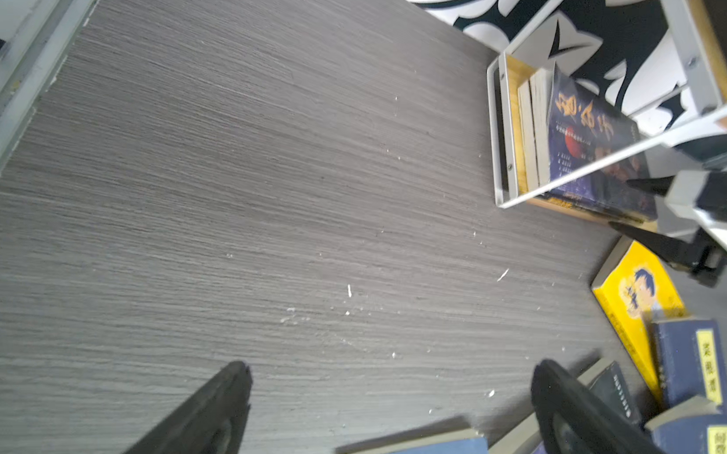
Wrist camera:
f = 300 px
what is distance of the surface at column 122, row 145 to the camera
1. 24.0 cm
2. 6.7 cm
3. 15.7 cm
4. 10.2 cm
1
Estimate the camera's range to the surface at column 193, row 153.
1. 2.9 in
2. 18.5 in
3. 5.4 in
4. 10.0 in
4
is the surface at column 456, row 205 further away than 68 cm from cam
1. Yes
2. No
2
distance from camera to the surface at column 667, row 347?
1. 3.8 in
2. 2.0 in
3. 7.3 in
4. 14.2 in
4
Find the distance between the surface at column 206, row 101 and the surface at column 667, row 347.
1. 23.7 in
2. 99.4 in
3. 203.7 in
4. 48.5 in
1
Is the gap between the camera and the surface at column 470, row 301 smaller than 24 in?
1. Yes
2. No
1
